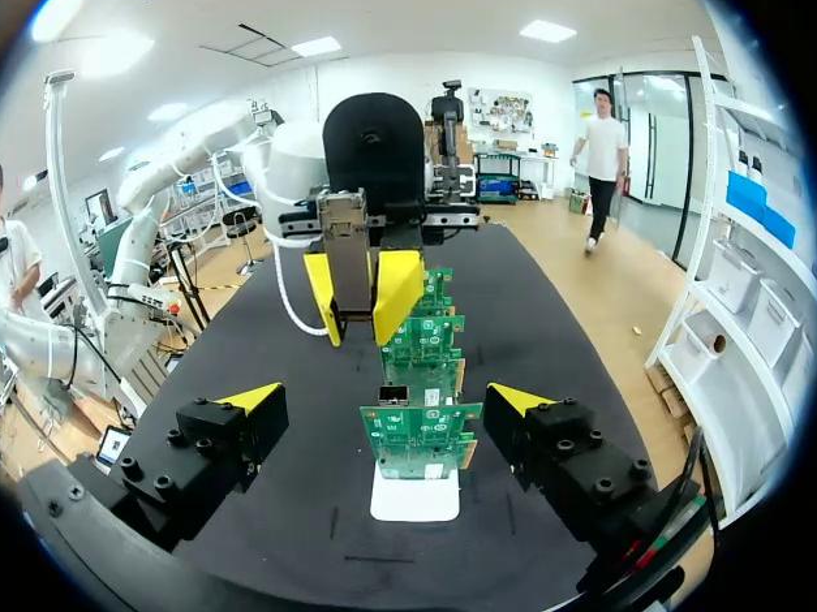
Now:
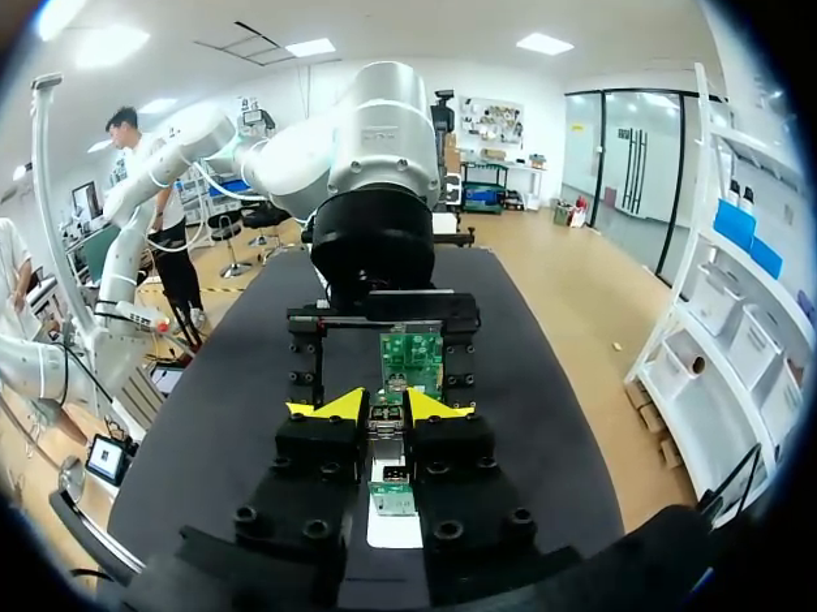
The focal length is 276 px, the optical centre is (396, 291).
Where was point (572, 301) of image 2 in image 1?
[590, 286]
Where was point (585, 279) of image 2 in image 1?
[602, 265]
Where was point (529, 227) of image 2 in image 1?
[545, 216]
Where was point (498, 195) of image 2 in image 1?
[512, 186]
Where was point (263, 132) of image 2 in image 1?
[274, 130]
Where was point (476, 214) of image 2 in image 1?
[491, 204]
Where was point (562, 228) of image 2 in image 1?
[577, 216]
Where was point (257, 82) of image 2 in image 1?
[265, 84]
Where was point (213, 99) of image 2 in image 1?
[221, 103]
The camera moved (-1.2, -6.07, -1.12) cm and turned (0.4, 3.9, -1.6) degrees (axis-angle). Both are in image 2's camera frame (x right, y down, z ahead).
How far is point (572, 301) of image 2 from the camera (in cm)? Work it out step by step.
Same point in image 1: (590, 286)
Lens distortion: too large to triangulate
Depth ≈ 183.7 cm
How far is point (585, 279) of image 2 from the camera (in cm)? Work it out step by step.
Same point in image 1: (602, 265)
Lens distortion: too large to triangulate
Depth ≈ 211.8 cm
